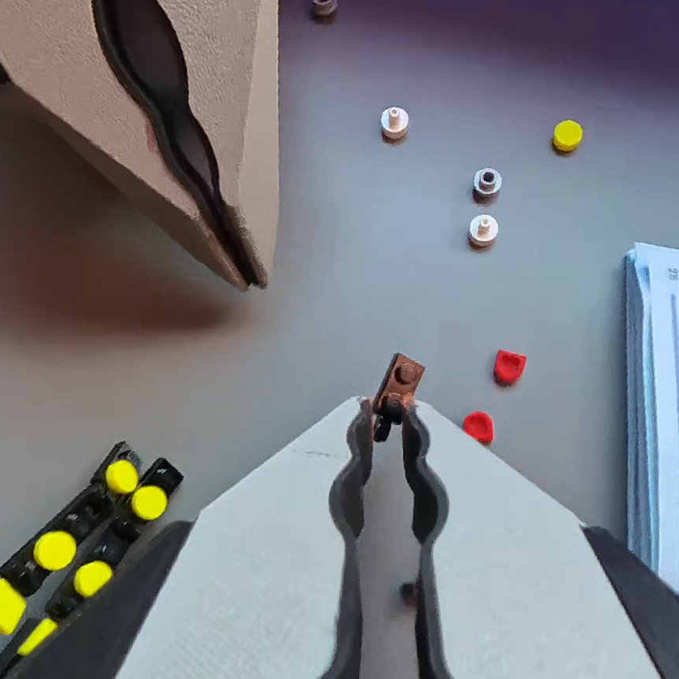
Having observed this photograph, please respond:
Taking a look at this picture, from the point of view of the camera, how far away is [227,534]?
0.091 m

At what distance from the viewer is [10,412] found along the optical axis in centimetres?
18.2

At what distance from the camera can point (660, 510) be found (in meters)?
0.138

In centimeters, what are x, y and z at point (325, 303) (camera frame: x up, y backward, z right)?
(0.8, -18.5, -0.3)

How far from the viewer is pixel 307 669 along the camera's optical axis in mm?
67

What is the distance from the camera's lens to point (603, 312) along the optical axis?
17.6cm

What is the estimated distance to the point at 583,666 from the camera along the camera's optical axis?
6.6cm

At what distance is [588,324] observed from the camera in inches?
6.91

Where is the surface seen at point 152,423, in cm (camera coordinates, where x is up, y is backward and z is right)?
(-2.5, -17.7, -5.1)

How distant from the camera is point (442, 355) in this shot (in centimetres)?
17.6

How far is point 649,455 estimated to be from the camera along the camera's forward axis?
0.146 meters

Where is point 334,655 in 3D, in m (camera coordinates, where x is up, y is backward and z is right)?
(-0.038, -0.069, -0.001)
